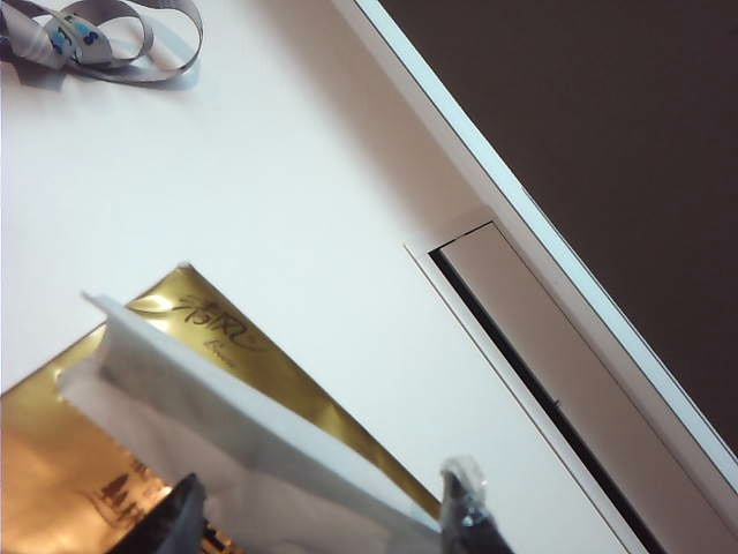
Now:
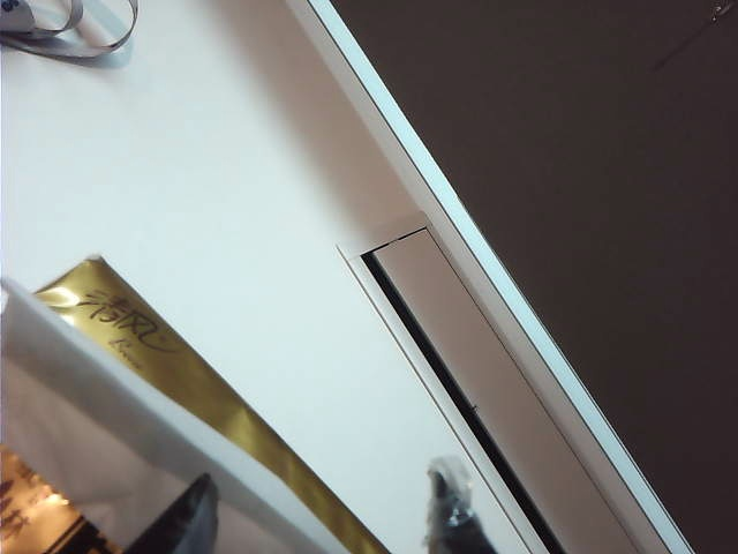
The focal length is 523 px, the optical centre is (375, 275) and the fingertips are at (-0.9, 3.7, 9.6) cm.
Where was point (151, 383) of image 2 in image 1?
[245, 381]
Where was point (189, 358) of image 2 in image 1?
[277, 357]
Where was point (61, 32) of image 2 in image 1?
[135, 60]
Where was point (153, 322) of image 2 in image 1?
[242, 323]
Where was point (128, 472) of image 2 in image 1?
[233, 465]
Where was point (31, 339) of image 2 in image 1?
[128, 350]
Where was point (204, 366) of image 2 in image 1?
[291, 364]
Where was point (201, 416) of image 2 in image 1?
[294, 408]
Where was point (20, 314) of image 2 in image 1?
[115, 329]
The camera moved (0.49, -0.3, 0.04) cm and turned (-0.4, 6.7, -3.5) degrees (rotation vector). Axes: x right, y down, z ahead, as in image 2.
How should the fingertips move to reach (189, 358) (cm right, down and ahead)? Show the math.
Match in image 1: (277, 357)
Lens distortion: small
With the camera's turn undone = (277, 357) rotated by (0.4, -6.7, 3.5) degrees = (207, 347)
Shift in x = 207 - 189 = 18 px
Pixels from centre = 207 - 375 = -168 px
Depth = (focal length · move right - pixels from centre · move ahead) / shift = (523 · 0.49 - (-168) · 0.04) / 18 = (256.27 - (-6.72)) / 18 = 262.99 / 18 = 14.6 cm
Right of the camera = (x - centre x) · depth / focal length = (189 - 375) · 14.6 / 523 = -5.2 cm
Down from the camera = (y - centre y) · depth / focal length = (358 - 275) · 14.6 / 523 = 2.3 cm
From the fingertips = (right, down, depth) - fingertips = (-5.2, 2.3, 14.6) - (-0.9, 3.7, 9.6) = (-4.3, -1.4, 5.0) cm
If I closed now, would that point be between the fingertips? no
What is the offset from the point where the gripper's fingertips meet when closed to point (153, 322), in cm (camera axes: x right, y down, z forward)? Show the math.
Match in image 1: (242, 323)
Lens distortion: small
With the camera's turn undone = (242, 323) rotated by (0.4, -6.7, 3.5) degrees = (172, 311)
Shift in x = 172 - 153 = 19 px
Pixels from centre = 172 - 375 = -203 px
Depth = (focal length · move right - pixels from centre · move ahead) / shift = (523 · 0.49 - (-203) · 0.04) / 19 = (256.27 - (-8.12)) / 19 = 264.39 / 19 = 13.9 cm
Right of the camera = (x - centre x) · depth / focal length = (153 - 375) · 13.9 / 523 = -5.9 cm
Down from the camera = (y - centre y) · depth / focal length = (322 - 275) · 13.9 / 523 = 1.2 cm
From the fingertips = (right, down, depth) - fingertips = (-5.9, 1.2, 13.9) - (-0.9, 3.7, 9.6) = (-5.0, -2.5, 4.3) cm
If I closed now, would that point be between the fingertips? no
